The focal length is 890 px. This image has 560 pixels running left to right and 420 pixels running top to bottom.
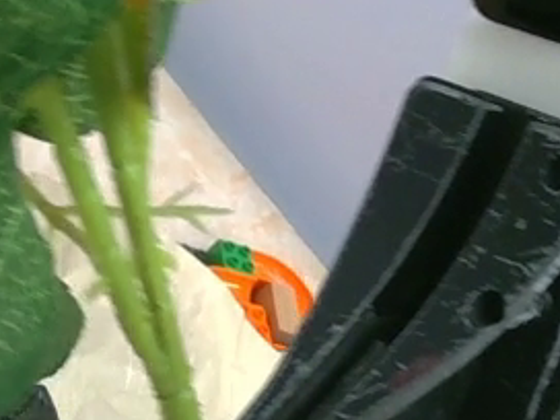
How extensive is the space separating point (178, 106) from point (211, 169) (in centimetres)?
7.8

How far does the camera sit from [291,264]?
0.83m

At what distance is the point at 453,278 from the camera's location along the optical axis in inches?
7.37

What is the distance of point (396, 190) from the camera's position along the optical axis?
0.20 m

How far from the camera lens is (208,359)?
636 mm

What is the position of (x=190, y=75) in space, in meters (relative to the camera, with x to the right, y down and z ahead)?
(-0.094, -0.141, 0.966)

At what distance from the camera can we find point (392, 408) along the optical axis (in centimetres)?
17.6

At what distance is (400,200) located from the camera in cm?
20.3

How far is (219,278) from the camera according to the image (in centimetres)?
70.8

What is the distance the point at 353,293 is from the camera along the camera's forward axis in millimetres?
194

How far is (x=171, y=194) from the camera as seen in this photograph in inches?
30.65

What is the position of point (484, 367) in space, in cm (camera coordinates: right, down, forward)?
(4.8, 3.7, 20.2)

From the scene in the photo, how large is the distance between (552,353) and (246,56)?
762 millimetres

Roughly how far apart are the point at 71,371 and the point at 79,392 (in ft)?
0.05

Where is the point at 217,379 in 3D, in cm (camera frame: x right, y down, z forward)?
(-4.5, 12.3, 63.5)
